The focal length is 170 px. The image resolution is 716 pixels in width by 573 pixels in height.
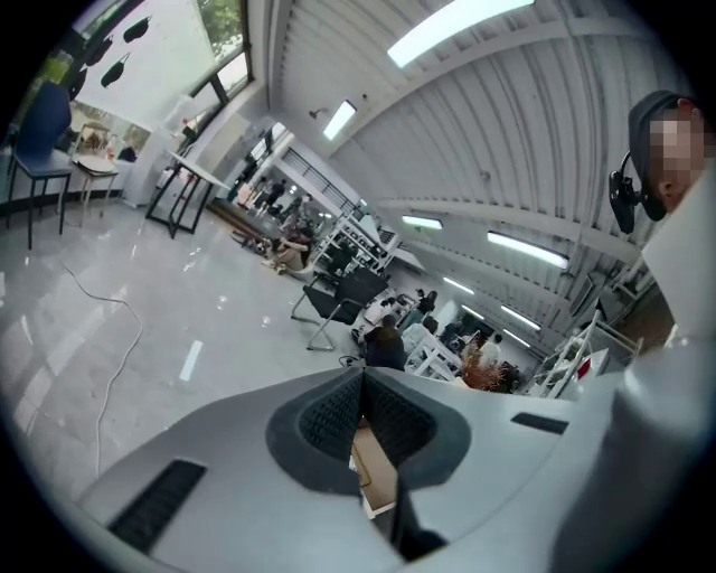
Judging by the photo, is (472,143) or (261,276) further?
(261,276)

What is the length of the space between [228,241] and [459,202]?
400.2 cm

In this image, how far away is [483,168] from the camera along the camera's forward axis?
166.6 cm

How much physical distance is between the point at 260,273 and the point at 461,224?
3845 mm

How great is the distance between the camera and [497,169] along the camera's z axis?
1.527 metres

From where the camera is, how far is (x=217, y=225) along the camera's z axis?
2501 mm

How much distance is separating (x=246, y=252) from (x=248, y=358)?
7.235 feet

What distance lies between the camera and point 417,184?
297.1 cm

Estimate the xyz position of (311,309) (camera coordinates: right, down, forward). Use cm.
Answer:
(-73.3, 37.5, 246.3)

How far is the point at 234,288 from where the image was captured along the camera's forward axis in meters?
1.539

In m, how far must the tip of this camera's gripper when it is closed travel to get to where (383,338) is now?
1.889

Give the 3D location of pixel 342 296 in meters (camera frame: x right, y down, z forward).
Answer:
(-0.204, 0.134, 1.936)

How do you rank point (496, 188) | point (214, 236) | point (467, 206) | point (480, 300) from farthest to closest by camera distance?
point (480, 300)
point (467, 206)
point (214, 236)
point (496, 188)

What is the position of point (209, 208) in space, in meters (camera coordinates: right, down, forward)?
(-3.300, -1.659, 2.799)

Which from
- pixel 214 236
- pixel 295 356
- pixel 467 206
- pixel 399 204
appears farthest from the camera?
pixel 399 204

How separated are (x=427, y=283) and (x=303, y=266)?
4.341 m

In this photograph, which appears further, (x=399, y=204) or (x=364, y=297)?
(x=399, y=204)

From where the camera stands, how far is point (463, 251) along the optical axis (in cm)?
400.9

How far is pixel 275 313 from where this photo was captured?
5.677ft

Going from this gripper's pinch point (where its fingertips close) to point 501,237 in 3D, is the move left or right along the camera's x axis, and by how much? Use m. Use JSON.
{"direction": "right", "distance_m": 2.055}

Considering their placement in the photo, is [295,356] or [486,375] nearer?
[486,375]

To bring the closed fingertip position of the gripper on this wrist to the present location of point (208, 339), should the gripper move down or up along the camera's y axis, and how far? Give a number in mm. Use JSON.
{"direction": "down", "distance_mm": 311}

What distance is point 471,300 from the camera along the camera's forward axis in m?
5.072

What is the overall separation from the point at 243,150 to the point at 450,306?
7033 millimetres

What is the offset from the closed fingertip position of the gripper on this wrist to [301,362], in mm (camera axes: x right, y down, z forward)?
(-525, 627, 1254)

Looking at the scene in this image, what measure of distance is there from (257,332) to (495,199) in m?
3.393

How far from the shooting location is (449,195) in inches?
104.57
